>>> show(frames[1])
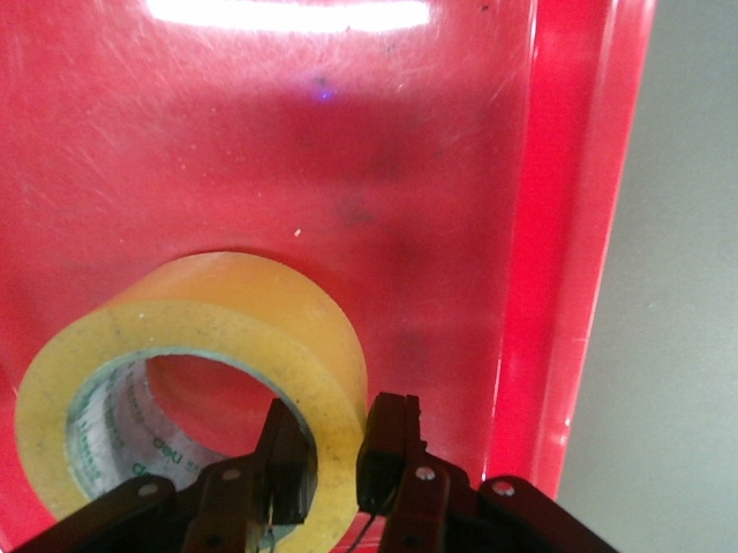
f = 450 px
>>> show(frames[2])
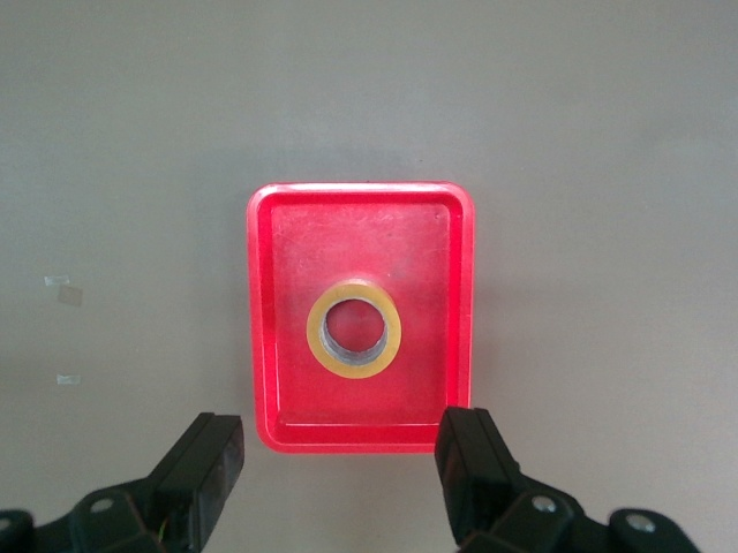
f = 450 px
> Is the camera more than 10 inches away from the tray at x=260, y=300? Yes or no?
yes
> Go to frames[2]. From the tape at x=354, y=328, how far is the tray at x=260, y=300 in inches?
4.8
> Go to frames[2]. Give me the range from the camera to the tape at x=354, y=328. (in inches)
22.2
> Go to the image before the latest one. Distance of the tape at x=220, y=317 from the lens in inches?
4.7
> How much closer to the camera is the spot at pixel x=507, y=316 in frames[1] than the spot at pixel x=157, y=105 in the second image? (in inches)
13.3
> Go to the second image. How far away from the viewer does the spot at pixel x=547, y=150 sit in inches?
21.0
